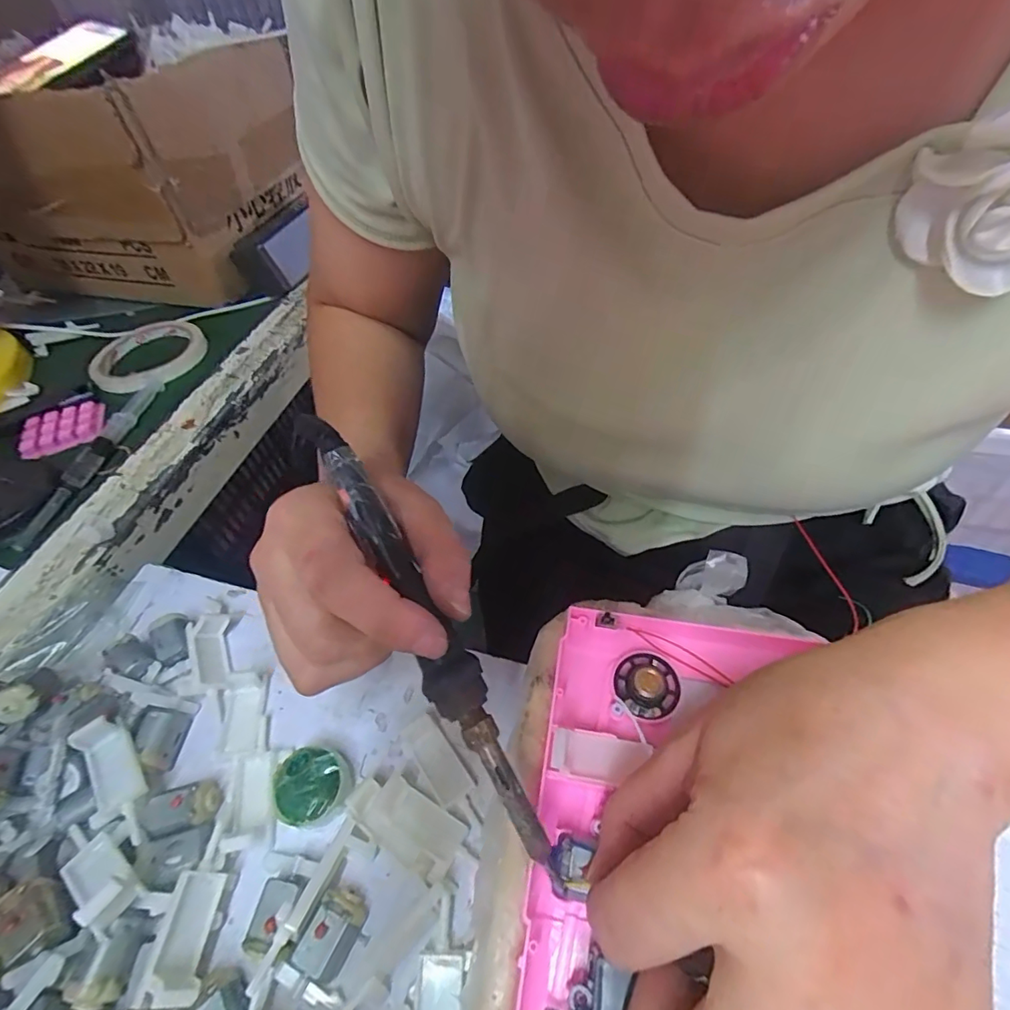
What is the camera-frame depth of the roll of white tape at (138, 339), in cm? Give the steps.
Edge pixels: (89, 377), (206, 338)
True size across the line of sight ~ 11.6 cm
Size in the image = sqrt((206 - 89)**2 + (377 - 338)**2) = 123 px
Focal length ~ 510 px
Distance from the camera = focal length * true size / size in the image = 510 * 11.6 / 123 = 48.1 cm
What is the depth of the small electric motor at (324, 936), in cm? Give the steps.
Edge pixels: (356, 889), (307, 977)
True size across the line of sight ~ 4.0 cm
Size in the image = sqrt((356 - 307)**2 + (977 - 889)**2) = 101 px
Distance from the camera = focal length * true size / size in the image = 510 * 4.0 / 101 = 20.2 cm
